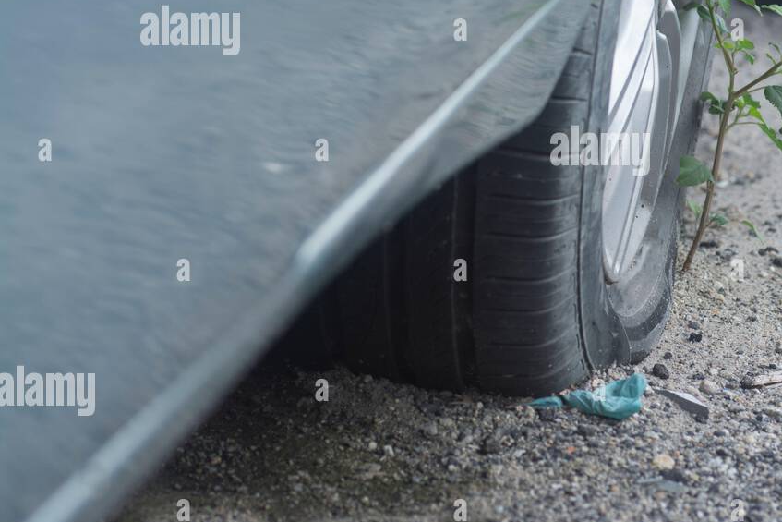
Question: Tell me the distance from the camera to the teal fabric scrap at (603, 399). (Unit: metres) No need to be exact. Digits only.
Answer: 1.05

Question: closer to camera: the plant stem at (718, 151) or the spot at (140, 345)?
Answer: spot at (140, 345)

Question: In this picture, how far from the camera is the spot at (558, 381)? (Unit: metres) No need to be exact. Digits only.
Answer: 1.03

Question: If you measured straight from the spot at (558, 381) to the teal fabric scrap at (603, 399) with a ruler, what would you get? (Unit: metres) No need to be exact. Digits only.
Answer: 0.04

